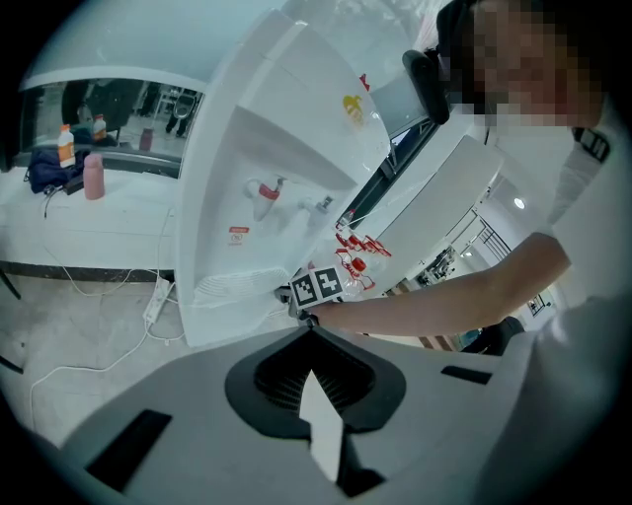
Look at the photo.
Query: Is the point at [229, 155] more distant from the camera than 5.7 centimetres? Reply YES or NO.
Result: YES.
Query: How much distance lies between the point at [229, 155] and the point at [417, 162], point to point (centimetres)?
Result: 152.5 centimetres.
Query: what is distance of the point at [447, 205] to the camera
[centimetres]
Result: 91.1 centimetres.
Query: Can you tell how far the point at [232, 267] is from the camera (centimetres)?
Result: 28.7 centimetres.
